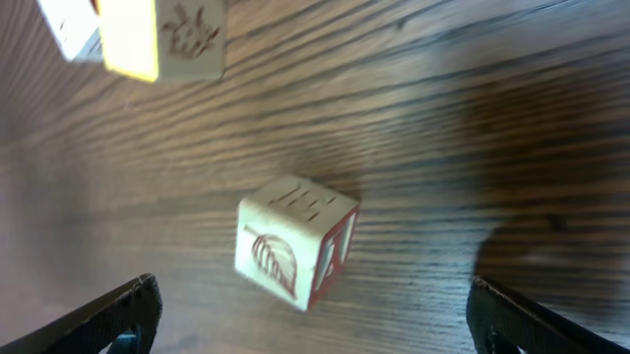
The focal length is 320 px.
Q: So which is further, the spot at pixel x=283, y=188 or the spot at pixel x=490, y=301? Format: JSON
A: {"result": "spot at pixel x=283, y=188"}
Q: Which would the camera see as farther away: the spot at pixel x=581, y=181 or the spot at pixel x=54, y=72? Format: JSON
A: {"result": "spot at pixel x=54, y=72"}
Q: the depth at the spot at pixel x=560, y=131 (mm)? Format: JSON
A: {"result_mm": 77}
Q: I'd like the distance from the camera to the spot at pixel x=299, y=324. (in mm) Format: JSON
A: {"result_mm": 143}
